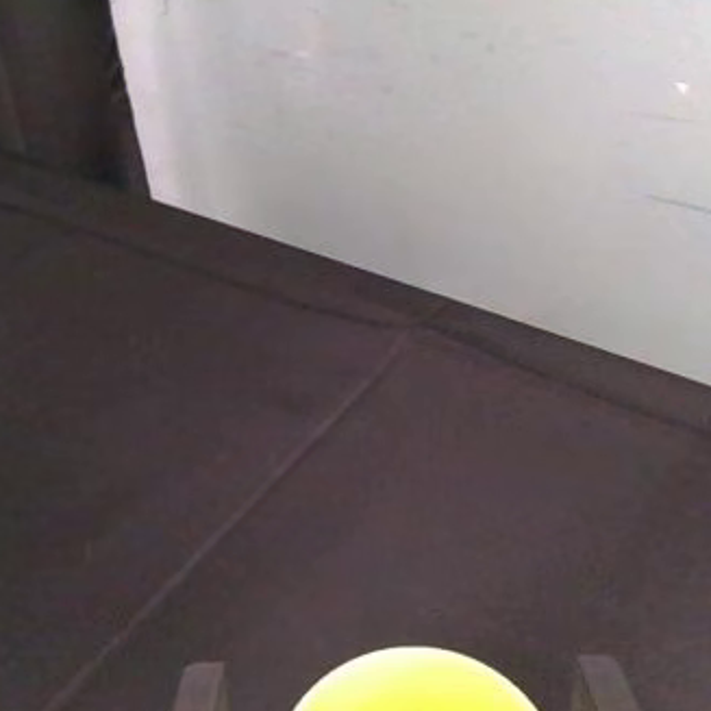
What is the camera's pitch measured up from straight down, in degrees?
52°
